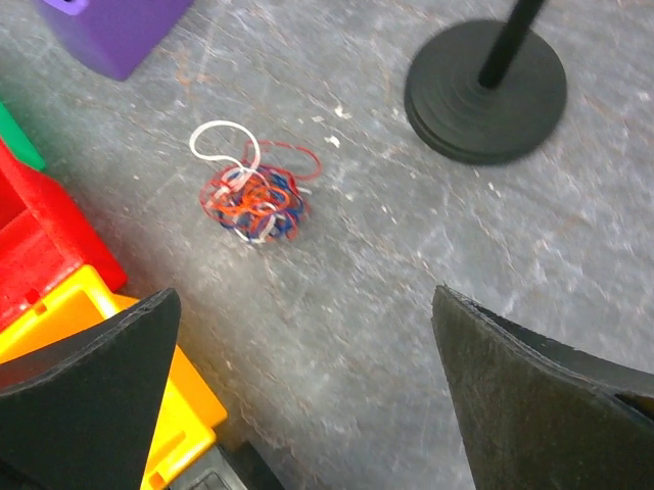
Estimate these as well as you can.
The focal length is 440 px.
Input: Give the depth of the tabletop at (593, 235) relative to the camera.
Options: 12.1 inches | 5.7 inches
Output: 12.1 inches
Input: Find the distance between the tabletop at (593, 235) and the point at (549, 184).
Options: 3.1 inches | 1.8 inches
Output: 1.8 inches
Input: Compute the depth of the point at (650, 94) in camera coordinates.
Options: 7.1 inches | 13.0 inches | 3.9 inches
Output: 13.0 inches
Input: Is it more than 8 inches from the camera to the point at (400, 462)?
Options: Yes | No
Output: Yes
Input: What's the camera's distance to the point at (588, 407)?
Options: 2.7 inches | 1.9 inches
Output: 2.7 inches
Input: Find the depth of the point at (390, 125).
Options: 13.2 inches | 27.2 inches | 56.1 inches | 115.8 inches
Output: 13.2 inches
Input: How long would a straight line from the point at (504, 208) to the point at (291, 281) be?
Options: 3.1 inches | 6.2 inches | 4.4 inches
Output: 6.2 inches
